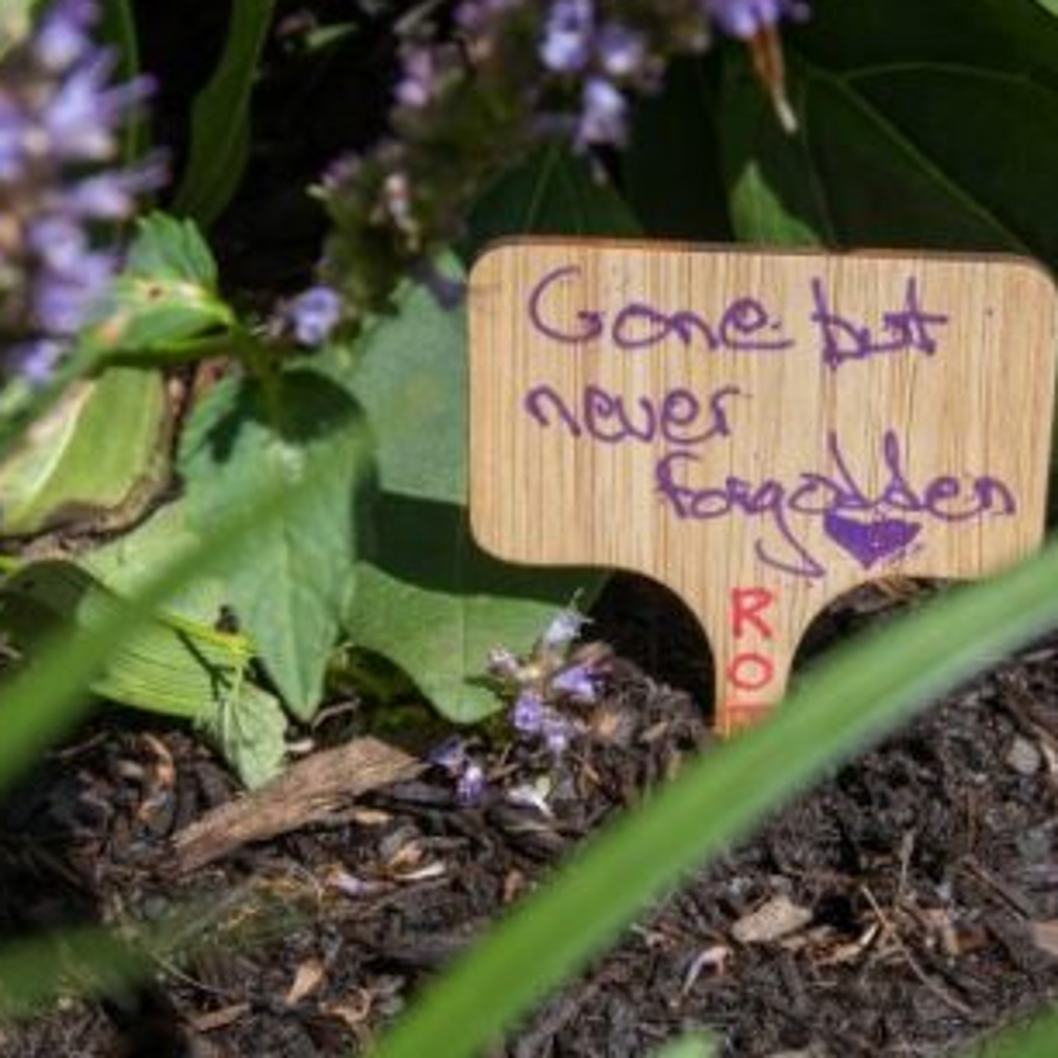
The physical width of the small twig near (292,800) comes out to 0.6 cm.
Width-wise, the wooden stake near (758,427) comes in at 6.2 cm.
